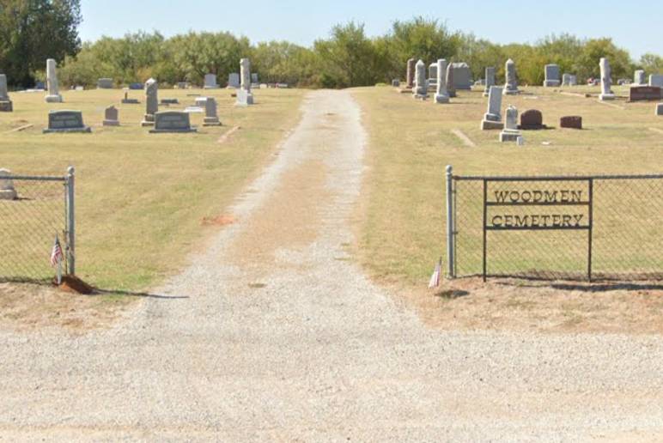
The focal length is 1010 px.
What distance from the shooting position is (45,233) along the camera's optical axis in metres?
16.0

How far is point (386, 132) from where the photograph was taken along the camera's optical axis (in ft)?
113

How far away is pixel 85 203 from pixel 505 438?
13.5 m

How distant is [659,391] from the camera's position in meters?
8.34

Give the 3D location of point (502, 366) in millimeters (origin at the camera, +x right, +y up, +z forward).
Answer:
(1526, -1289, 8992)

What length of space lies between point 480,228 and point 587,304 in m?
5.50

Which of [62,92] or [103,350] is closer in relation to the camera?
[103,350]

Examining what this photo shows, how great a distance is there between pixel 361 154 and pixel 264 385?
64.5ft

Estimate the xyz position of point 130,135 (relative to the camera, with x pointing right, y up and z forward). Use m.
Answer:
(-6.68, 2.87, 33.62)

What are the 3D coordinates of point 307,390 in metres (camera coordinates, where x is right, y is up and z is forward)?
(-0.20, -1.40, 8.41)

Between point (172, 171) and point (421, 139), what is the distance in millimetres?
10299

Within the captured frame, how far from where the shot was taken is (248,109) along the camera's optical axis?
154 ft

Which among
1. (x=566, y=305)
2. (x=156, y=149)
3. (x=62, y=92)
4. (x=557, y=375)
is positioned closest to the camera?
(x=557, y=375)

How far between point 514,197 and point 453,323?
28.5 ft

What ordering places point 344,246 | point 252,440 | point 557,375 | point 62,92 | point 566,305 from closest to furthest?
point 252,440 < point 557,375 < point 566,305 < point 344,246 < point 62,92

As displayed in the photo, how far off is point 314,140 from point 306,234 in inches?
661

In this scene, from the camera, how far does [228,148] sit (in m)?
29.5

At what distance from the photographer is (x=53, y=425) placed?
765 cm

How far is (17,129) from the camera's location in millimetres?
34875

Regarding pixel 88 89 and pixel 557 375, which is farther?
pixel 88 89

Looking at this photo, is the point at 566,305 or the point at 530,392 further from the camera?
the point at 566,305

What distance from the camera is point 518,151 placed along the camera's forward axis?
28.4m

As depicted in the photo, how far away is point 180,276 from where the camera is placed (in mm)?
12562
